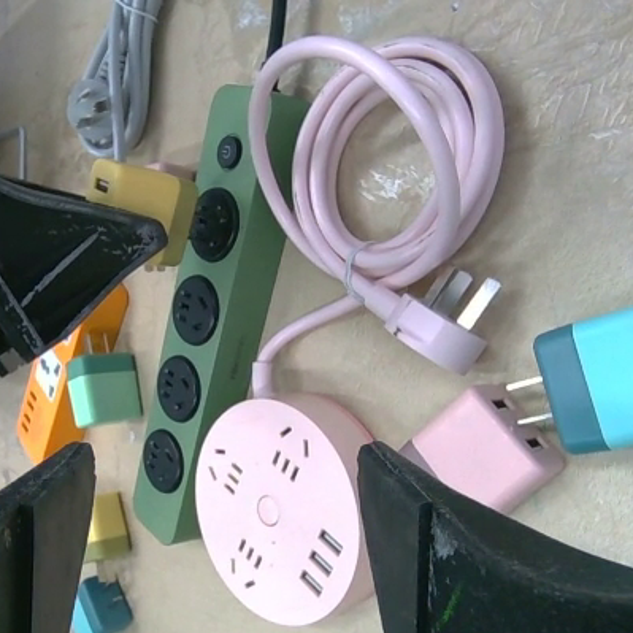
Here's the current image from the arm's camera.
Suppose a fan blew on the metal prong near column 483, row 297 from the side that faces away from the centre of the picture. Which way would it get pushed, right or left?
left

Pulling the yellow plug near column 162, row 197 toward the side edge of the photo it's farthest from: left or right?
right

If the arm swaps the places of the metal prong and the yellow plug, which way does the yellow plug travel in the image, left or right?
right

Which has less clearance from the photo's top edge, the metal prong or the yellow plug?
the yellow plug

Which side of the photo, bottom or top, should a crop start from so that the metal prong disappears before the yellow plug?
bottom

